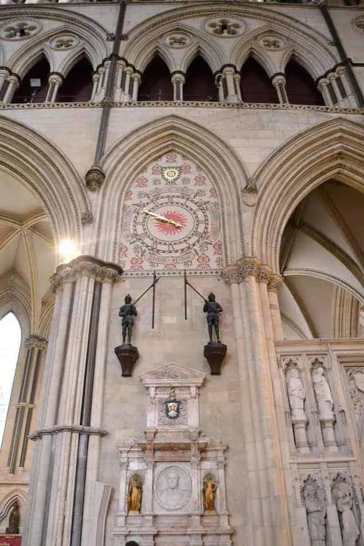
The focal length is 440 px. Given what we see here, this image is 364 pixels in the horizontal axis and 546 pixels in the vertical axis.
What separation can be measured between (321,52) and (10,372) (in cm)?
1455

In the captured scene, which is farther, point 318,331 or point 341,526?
point 318,331

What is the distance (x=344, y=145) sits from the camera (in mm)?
11023

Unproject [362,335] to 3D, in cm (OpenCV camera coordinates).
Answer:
(679, 234, 1644)

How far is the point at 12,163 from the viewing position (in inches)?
418

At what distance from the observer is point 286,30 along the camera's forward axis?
14.1 m

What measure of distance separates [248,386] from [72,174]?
6172 mm

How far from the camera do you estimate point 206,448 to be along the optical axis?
7344mm

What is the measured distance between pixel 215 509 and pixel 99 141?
8.25 m

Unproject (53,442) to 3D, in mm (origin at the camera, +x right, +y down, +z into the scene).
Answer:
(-2125, 2795, 7207)

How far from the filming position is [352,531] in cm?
656

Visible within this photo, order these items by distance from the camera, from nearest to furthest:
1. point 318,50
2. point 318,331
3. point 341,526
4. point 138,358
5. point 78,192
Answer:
point 341,526, point 138,358, point 78,192, point 318,50, point 318,331

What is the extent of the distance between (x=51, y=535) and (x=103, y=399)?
216 cm

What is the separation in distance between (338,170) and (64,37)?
9.65 m

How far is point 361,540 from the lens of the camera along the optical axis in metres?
6.53

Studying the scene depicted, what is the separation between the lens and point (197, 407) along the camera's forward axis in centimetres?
767

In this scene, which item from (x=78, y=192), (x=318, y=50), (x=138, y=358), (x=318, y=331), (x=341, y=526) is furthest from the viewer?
(x=318, y=331)

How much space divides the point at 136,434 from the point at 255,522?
2313 millimetres

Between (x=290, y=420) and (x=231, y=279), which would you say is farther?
(x=231, y=279)

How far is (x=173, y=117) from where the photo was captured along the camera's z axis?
36.7ft

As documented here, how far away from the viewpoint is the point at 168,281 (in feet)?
29.9

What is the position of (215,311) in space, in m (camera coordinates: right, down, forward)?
(0.63, 0.74, 8.35)

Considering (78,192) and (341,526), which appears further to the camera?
(78,192)
